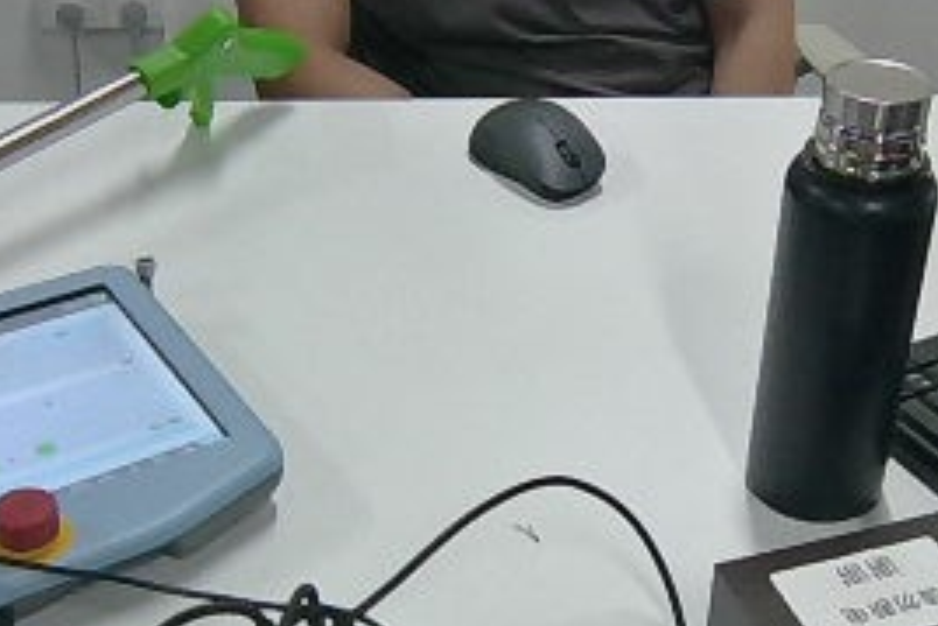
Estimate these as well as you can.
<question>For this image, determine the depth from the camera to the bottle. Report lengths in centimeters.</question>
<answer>71.0 cm.</answer>
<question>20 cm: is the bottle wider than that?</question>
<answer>No.</answer>
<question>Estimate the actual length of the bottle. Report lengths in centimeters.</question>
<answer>22.8 cm.</answer>
